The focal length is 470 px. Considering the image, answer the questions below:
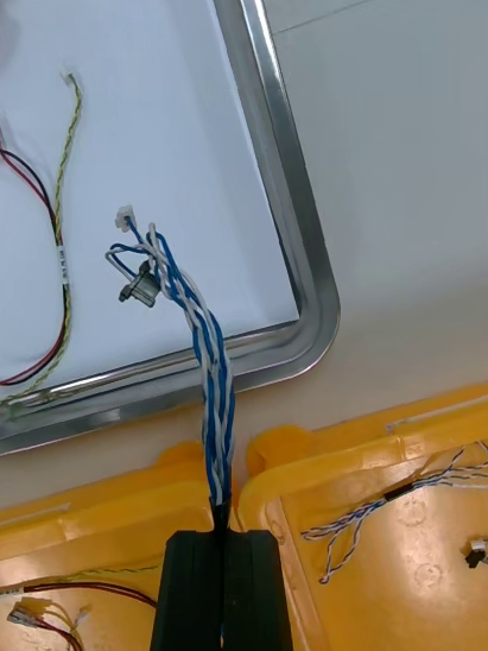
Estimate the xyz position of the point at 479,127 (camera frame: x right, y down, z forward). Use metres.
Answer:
(0.138, -0.116, 0.276)

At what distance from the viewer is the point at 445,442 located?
24.5 cm

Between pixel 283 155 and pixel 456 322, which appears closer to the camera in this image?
pixel 283 155

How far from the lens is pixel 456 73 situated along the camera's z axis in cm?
27.0

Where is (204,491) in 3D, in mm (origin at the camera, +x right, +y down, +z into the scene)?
(-21, 88, 250)

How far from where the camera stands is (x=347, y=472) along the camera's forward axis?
0.251 meters

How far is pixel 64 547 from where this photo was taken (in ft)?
1.073

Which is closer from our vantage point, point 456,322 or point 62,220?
point 62,220

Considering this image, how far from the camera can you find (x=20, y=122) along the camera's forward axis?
265mm

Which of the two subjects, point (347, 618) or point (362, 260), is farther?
point (347, 618)

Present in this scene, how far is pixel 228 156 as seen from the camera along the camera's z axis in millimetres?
274

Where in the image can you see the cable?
(207, 347)

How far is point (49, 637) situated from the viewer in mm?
342

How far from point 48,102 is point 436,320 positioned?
270 millimetres

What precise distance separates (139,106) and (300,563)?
31.8cm

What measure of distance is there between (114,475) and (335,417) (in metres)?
0.154

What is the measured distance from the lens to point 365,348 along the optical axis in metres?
0.305

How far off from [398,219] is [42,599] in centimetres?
36.0
